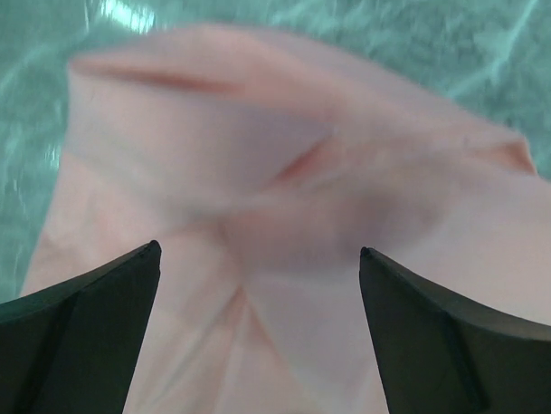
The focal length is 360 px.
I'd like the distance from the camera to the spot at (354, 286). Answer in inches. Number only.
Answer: 9.2
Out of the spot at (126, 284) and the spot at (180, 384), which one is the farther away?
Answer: spot at (180, 384)
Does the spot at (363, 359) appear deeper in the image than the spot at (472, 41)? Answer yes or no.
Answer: Yes.
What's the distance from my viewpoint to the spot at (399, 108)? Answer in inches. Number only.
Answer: 8.0
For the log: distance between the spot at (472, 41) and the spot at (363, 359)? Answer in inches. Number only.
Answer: 8.4
